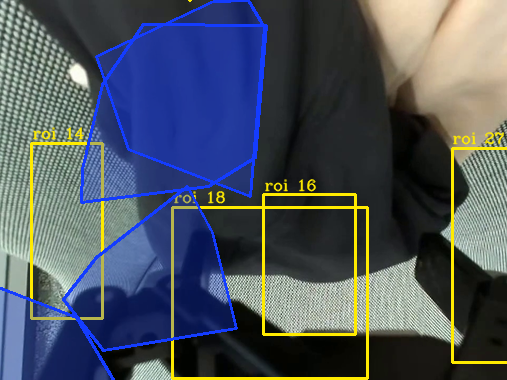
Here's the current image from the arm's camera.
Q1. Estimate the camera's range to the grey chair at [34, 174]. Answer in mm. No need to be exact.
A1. Somewhere near 177 millimeters.

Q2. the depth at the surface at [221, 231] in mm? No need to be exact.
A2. Depth: 133 millimeters.

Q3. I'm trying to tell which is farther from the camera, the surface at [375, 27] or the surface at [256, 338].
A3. The more distant is the surface at [375, 27].

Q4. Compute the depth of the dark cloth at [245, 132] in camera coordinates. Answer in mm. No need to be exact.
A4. Looks like 108 millimeters.

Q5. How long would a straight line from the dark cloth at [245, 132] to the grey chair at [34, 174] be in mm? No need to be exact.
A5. 122 millimeters or so.

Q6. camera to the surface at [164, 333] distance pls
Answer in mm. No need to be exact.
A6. That's 112 millimeters.

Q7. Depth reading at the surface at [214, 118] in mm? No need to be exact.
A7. About 108 millimeters from the camera.

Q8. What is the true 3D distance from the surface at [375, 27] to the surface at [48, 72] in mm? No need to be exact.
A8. The distance is about 111 millimeters.

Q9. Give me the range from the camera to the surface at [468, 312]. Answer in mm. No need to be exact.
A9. Around 129 millimeters.

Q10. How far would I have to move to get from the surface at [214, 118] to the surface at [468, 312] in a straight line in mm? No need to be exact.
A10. Straight line: 103 millimeters.

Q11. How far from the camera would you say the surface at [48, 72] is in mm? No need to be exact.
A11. Looks like 136 millimeters.

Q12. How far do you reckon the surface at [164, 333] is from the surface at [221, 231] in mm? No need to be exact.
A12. Roughly 38 millimeters in a straight line.

